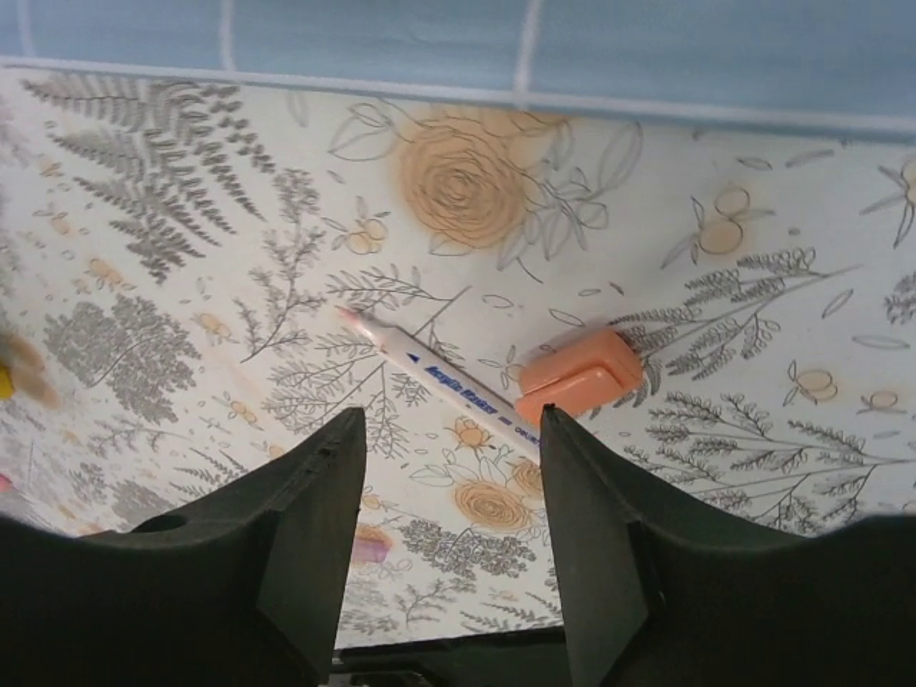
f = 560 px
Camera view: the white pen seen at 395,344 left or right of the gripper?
Left.
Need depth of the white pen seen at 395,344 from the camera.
0.219 m.
